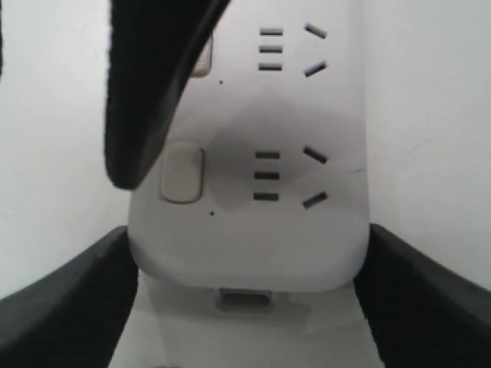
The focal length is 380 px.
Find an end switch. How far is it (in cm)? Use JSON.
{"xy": [182, 172], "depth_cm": 10.5}
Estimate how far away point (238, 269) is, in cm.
10.0
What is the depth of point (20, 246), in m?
0.140
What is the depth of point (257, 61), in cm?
11.6
